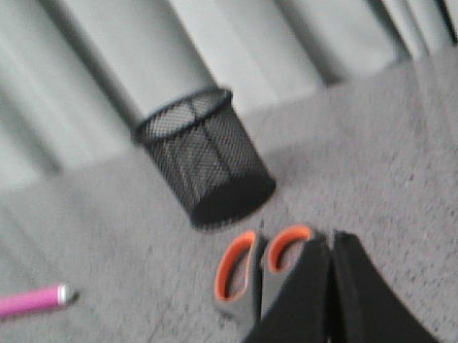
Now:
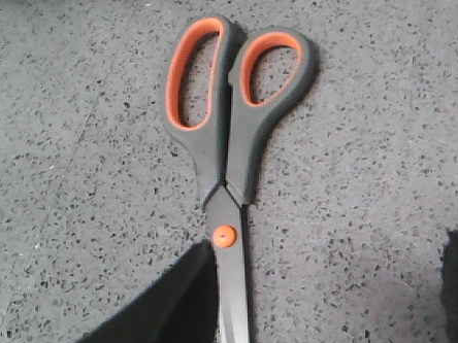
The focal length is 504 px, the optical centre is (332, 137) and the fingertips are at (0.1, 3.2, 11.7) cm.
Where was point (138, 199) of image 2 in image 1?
out of view
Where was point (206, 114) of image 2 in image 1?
[245, 285]
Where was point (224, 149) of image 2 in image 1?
[258, 304]
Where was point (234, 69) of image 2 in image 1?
[264, 256]
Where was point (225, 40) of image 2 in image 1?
[257, 242]
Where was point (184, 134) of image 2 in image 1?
[229, 305]
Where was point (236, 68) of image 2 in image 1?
[266, 254]
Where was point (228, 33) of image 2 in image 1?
[259, 238]
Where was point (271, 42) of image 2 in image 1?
[291, 236]
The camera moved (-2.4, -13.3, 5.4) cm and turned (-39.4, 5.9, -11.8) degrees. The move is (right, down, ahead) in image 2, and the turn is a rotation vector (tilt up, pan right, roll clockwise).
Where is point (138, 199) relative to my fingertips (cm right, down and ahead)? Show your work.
In image 1: out of view, so can't triangulate
Estimated depth ≈ 24.4 cm
Right of the camera = (x - centre x) · depth / focal length = (138 - 332) · 24.4 / 504 = -9.4 cm
Down from the camera = (y - centre y) · depth / focal length = (199 - 137) · 24.4 / 504 = 3.0 cm
From the fingertips = (right, down, depth) - fingertips = (-9.4, 3.0, 24.4) - (0.1, 3.2, 11.7) = (-9.5, -0.2, 12.7) cm
Between the fingers? no
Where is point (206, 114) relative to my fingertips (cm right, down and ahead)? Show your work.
In image 1: (245, 285)
Lens distortion: small
Without the rotation = (245, 285) rotated by (39.4, -5.9, 11.8) degrees = (190, -106)
Shift in y = -106 - 114 = -220 px
Pixels from centre = -106 - 137 = -243 px
Depth = (focal length · move down - pixels from centre · move ahead) / shift = (504 · (-13.3) - (-243) · 5.4) / (-220) = (-6703.2 - (-1312.2)) / (-220) = -5391 / (-220) = 24.5 cm
Right of the camera = (x - centre x) · depth / focal length = (206 - 332) · 24.5 / 504 = -6.1 cm
Down from the camera = (y - centre y) · depth / focal length = (114 - 137) · 24.5 / 504 = -1.1 cm
From the fingertips = (right, down, depth) - fingertips = (-6.1, -1.1, 24.5) - (0.1, 3.2, 11.7) = (-6.2, -4.3, 12.8) cm
Between the fingers? no
